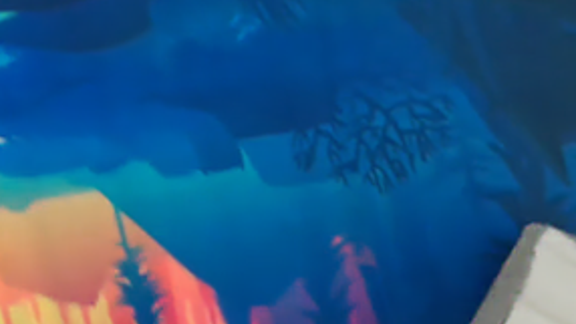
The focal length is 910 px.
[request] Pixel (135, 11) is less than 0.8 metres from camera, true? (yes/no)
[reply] yes
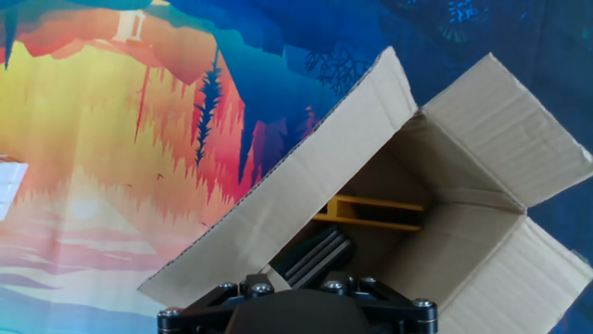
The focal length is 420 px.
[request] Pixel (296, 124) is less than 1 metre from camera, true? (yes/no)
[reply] yes
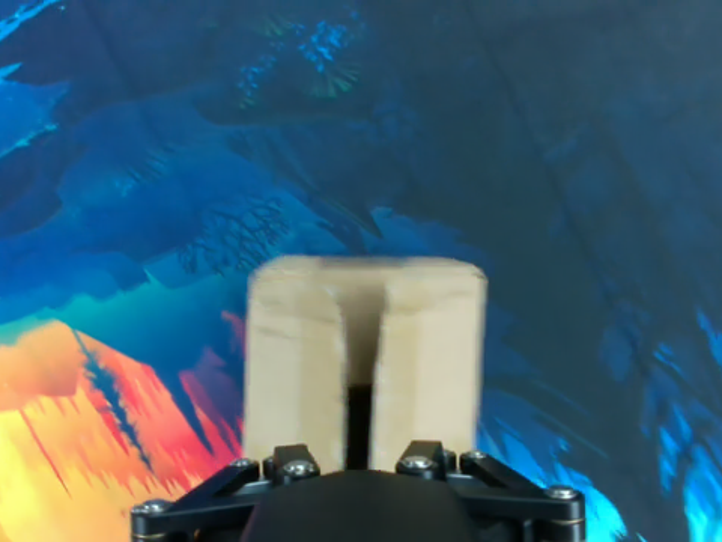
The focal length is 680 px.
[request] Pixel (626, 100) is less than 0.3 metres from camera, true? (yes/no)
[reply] no
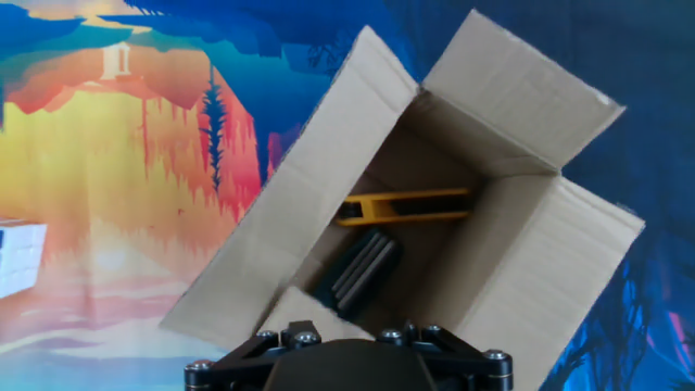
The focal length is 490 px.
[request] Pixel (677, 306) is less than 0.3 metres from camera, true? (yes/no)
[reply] no
